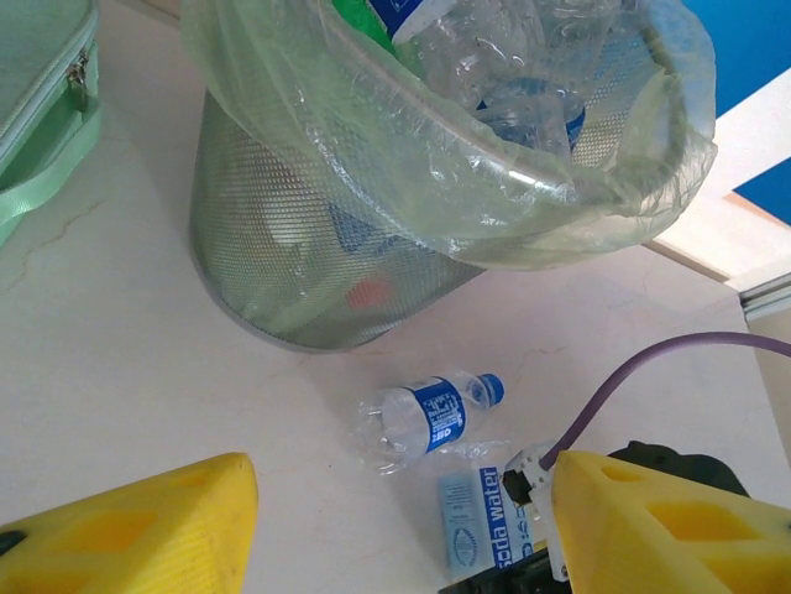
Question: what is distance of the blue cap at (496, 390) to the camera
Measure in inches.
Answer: 17.5 in

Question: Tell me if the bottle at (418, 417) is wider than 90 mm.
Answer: nope

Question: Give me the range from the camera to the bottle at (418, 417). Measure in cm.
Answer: 36.5 cm

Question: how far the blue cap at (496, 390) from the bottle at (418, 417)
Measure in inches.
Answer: 4.3 in

